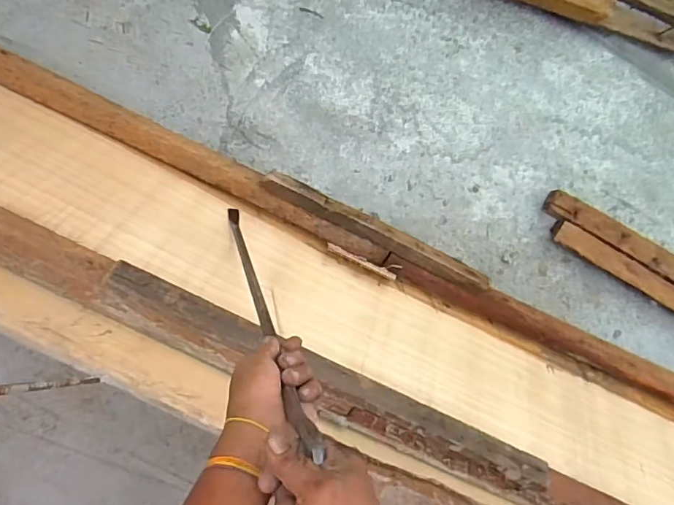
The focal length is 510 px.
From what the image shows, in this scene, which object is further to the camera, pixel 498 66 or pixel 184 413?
pixel 498 66

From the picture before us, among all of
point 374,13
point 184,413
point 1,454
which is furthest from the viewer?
point 374,13

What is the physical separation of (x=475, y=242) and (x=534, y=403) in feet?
1.209

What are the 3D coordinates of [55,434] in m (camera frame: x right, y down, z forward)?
(-0.560, 0.362, 1.038)

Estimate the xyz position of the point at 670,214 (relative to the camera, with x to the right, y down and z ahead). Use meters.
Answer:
(0.819, -0.093, 1.234)

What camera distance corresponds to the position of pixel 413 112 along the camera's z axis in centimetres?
117.5

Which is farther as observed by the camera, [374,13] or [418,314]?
[374,13]

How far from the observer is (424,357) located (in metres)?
0.973

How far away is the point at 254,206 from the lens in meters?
1.064

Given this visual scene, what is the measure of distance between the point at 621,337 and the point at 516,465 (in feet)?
1.888

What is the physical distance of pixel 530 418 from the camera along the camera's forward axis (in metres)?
0.990

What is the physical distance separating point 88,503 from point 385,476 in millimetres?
666

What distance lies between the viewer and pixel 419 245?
41.01 inches

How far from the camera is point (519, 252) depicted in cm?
117.9

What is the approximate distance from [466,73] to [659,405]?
876mm

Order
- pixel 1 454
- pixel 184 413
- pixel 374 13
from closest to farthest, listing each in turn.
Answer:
pixel 184 413 < pixel 1 454 < pixel 374 13

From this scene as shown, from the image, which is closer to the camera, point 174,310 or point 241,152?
point 174,310

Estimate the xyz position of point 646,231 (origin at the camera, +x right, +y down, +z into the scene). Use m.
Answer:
(0.760, -0.051, 1.235)

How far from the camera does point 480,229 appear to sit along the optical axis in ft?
3.849

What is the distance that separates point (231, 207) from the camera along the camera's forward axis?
1.052 meters

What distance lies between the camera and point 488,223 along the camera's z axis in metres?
1.176

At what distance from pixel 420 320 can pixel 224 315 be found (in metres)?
0.425

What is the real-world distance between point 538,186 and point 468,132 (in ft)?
0.699
